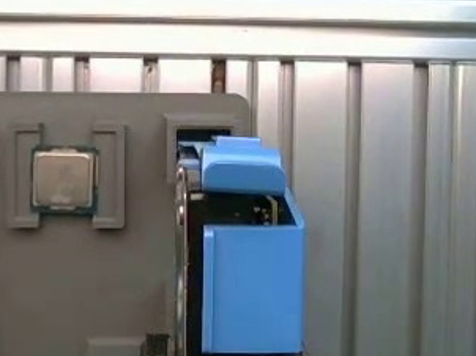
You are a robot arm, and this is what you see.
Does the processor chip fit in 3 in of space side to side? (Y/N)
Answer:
Y
